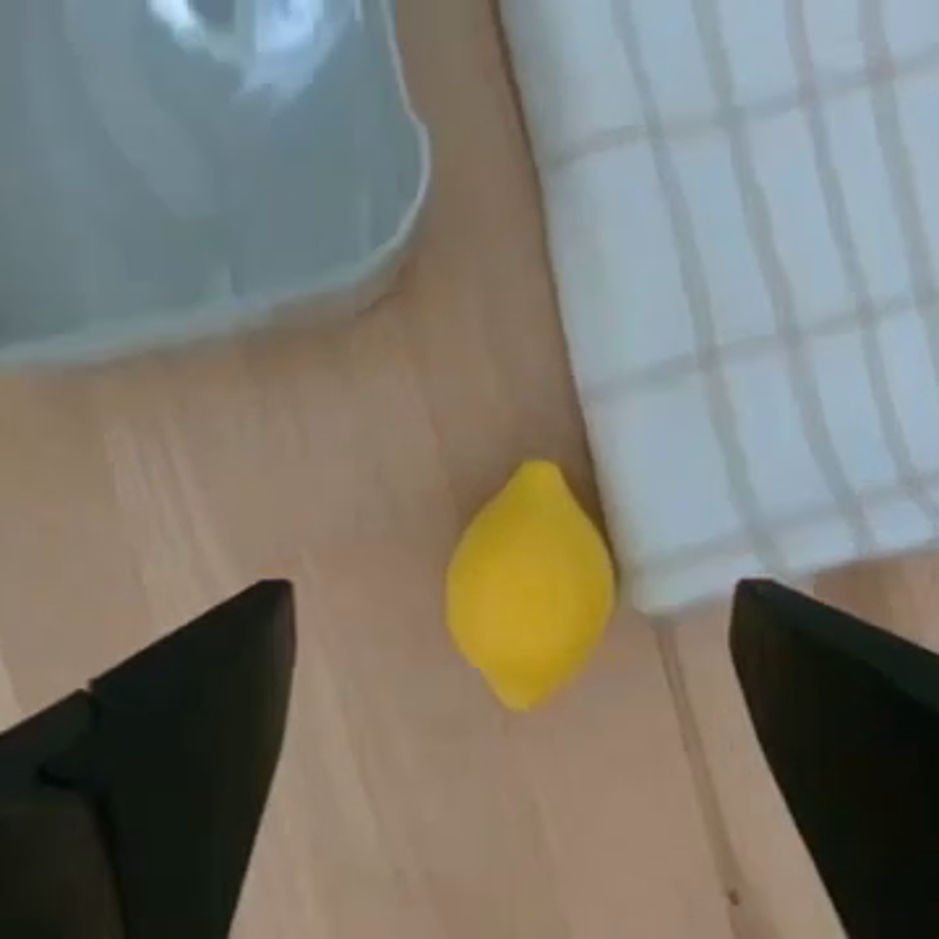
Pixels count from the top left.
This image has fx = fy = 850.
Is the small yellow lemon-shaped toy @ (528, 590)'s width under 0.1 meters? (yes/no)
Yes
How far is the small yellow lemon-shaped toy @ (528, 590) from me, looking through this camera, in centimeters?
21.1 centimeters
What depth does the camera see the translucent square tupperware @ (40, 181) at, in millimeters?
236 millimeters
